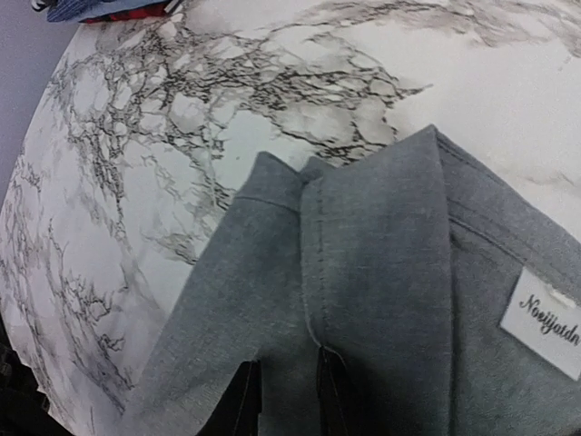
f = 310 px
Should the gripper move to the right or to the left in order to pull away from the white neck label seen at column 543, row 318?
left
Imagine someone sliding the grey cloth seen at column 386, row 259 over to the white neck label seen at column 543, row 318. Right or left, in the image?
right
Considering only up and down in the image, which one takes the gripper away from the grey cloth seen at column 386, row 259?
down
